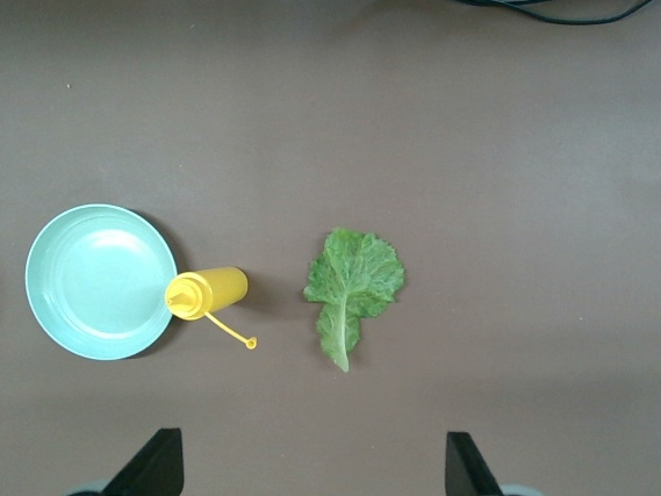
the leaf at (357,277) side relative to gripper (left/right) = Right
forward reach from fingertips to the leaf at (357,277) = 0.393 m
